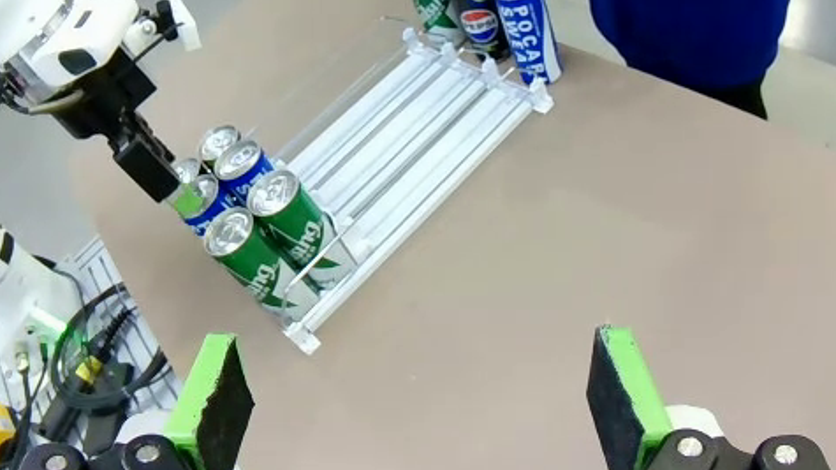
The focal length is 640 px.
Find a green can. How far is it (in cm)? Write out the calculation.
Position in the image: (280, 205)
Edges: (280, 245), (323, 211)
Size in pixels = √((323 − 280)² + (245 − 211)²) = 55 px
Actual size ≈ 5.0 cm
Depth = focal length × actual size / size in pixels = 640 × 5.0 / 55 = 58.2 cm
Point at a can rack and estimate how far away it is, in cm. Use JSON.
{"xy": [398, 143], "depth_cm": 74.3}
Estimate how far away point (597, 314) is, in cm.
52.6
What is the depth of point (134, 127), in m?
0.497
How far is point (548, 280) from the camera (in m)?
0.566
